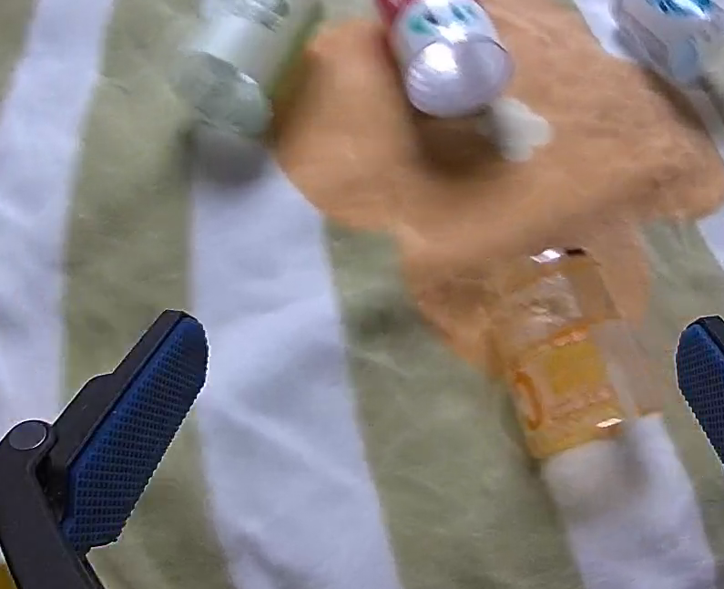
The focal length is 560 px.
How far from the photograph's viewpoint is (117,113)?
30.3 cm

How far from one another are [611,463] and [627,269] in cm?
10.4

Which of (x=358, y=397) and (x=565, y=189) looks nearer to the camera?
(x=358, y=397)

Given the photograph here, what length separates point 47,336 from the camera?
9.81 inches

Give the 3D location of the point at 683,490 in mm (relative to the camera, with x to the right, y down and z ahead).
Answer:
(144, 101, 224)

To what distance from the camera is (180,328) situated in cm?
11.1

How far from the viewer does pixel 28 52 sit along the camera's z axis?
0.32m

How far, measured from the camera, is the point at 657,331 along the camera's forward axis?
259 millimetres

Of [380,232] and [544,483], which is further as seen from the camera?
[380,232]

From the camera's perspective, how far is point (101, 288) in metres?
0.26

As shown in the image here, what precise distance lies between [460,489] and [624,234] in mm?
160

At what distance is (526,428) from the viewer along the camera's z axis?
0.24m

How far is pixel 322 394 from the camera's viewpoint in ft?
0.80

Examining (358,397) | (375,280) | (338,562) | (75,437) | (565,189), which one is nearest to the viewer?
(75,437)

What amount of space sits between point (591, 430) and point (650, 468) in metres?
0.04

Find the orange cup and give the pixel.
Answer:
(568, 358)

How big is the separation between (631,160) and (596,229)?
0.184 feet

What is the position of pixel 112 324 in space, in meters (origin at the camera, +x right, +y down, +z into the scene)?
(-0.122, 0.020, 0.256)
